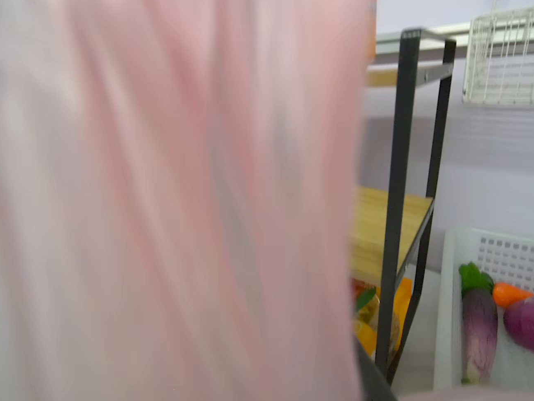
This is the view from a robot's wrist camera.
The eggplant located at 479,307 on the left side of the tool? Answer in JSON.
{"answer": false}
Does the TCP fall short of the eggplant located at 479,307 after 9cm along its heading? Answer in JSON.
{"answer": true}
